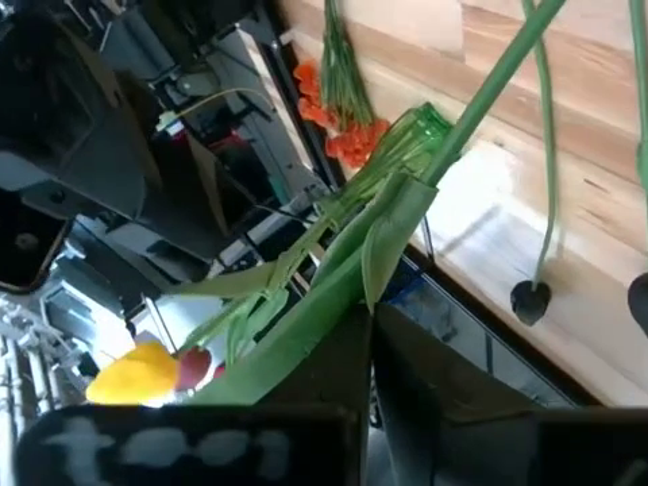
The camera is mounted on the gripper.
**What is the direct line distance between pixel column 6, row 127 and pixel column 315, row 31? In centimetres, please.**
Just about 37.8cm.

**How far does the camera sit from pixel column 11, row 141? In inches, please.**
I'd say 5.8in.

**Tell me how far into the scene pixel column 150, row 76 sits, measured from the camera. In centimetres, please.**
It's roughly 46.6cm from the lens.

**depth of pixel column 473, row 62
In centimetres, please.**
I'd estimate 29.4cm.

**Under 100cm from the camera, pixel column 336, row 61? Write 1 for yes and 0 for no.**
1

